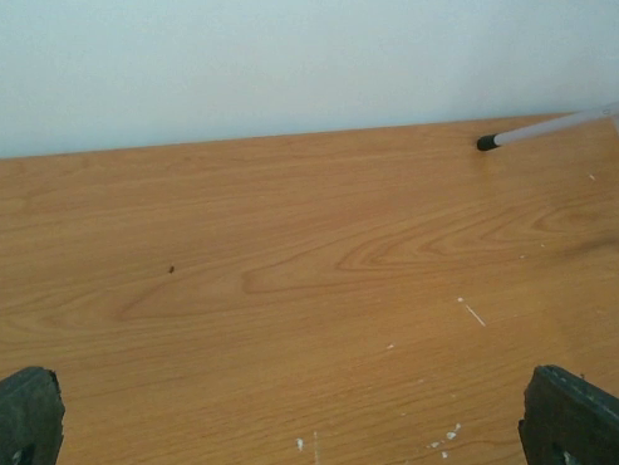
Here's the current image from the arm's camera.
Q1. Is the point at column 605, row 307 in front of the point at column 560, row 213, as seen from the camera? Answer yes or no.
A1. Yes

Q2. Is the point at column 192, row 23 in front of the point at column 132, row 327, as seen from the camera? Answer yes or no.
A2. No

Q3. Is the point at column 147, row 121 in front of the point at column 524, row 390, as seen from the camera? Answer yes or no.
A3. No

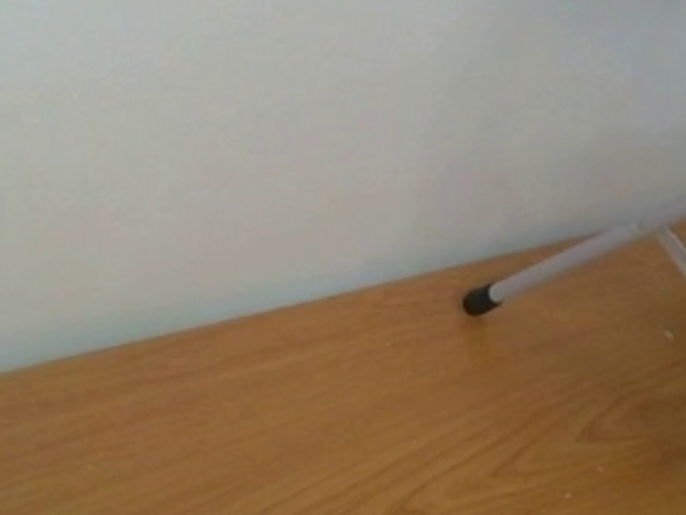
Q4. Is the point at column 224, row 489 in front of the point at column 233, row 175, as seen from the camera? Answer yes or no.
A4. Yes

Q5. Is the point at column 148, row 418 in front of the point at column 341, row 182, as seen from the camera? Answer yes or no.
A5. Yes

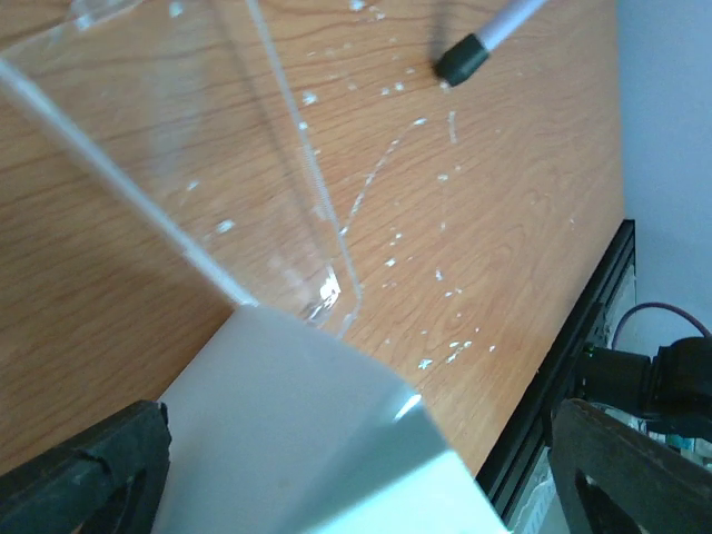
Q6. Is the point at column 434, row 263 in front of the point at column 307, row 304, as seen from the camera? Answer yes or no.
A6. No

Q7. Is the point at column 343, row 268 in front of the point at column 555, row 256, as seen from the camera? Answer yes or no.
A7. Yes

